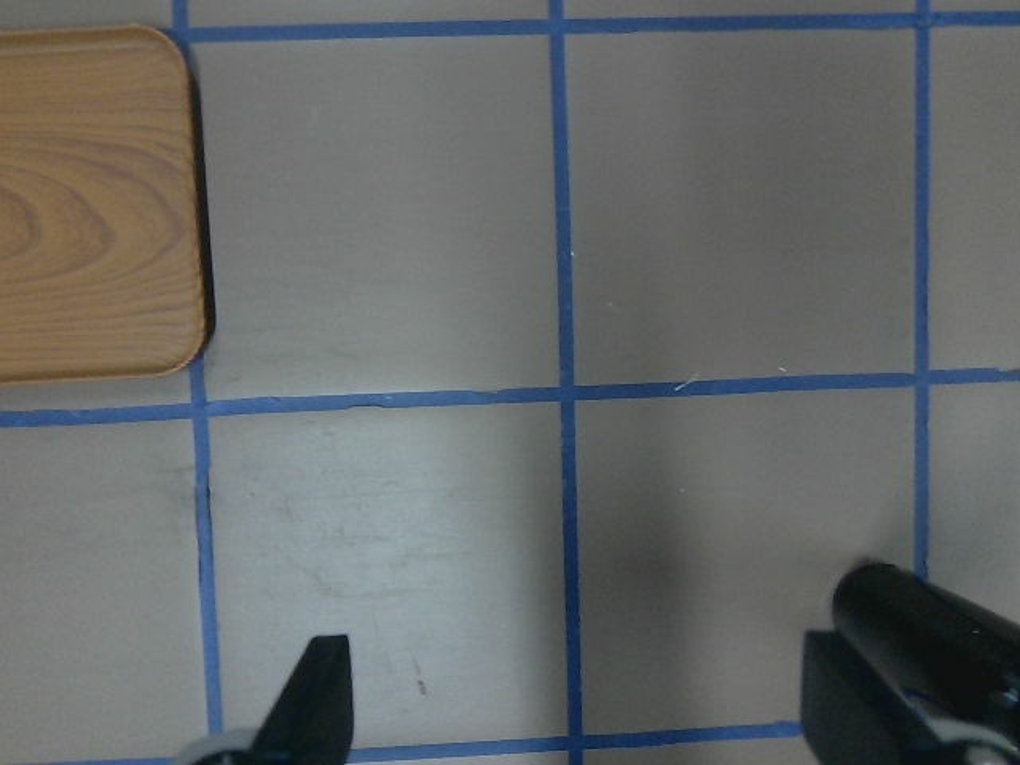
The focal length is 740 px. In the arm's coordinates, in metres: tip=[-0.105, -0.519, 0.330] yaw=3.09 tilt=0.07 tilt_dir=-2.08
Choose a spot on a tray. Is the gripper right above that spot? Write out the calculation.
Tray: at (101, 223)
Going straight down, the gripper lands at: (517, 451)
Gap right in the picture ≈ -0.266 m
Gap up in the picture ≈ 0.150 m
Picture right, in the arm's axes = (cos(yaw), sin(yaw)) = (cos(3.09), sin(3.09)) = (-0.999, 0.052)
Picture up, in the arm's axes = (-sin(yaw), cos(yaw)) = (-0.052, -0.999)
Move = gap right * picture right + gap up * picture up = -0.266 * (-0.999, 0.052) + 0.150 * (-0.052, -0.999) = (0.258, -0.164) m
Target = tip + move = (-0.105, -0.519) + (0.258, -0.164) = (0.153, -0.683) m
Distance to move = sqrt(0.258^2 + (-0.164)^2) = 0.306 m
Lined up (within 0.02 m)? 0.306 >= 0.02, so no
